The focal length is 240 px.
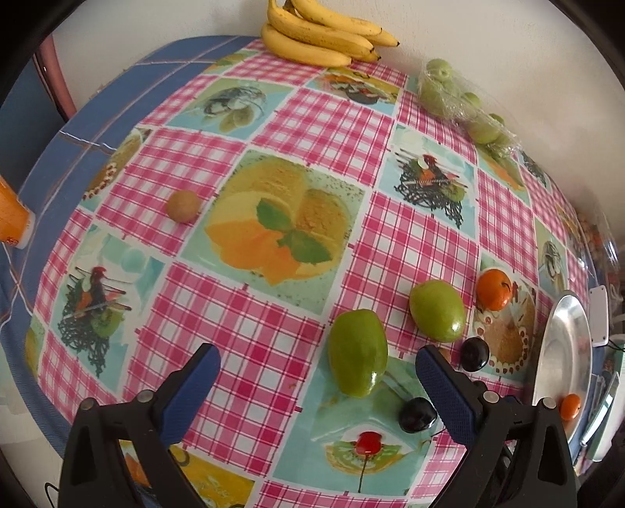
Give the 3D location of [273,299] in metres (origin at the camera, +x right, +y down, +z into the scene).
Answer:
(-0.029, 0.017, 0.160)

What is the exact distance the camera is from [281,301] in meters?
0.160

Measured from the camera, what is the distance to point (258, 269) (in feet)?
0.538

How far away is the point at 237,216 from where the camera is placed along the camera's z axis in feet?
0.567

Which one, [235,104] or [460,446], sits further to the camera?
[235,104]

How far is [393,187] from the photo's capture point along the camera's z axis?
0.202 m

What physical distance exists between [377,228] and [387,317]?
72 mm

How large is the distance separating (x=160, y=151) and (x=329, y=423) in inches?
11.17

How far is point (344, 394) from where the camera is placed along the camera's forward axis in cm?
14.8

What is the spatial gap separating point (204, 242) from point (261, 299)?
0.201 ft

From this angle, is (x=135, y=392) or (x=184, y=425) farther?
(x=135, y=392)

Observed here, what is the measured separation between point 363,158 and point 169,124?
21.9cm

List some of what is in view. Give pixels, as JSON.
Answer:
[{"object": "orange cup", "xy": [9, 218]}]

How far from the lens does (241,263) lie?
16.3 cm

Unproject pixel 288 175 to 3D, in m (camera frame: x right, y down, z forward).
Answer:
(-0.024, -0.083, 0.189)

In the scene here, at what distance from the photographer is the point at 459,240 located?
197 millimetres

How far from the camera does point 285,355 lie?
5.90 inches

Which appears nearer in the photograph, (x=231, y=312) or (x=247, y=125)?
(x=231, y=312)
